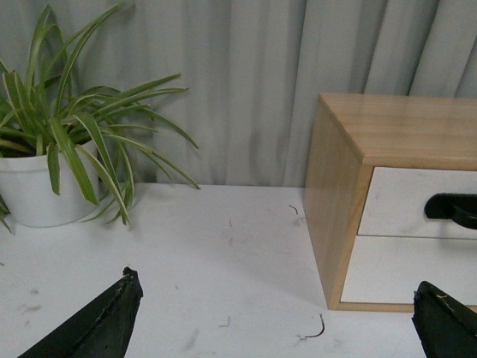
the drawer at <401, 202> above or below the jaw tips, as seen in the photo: above
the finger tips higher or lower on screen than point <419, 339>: higher
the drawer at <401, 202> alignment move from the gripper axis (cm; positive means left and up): -15.3, -10.0
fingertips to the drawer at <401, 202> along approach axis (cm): 22.3
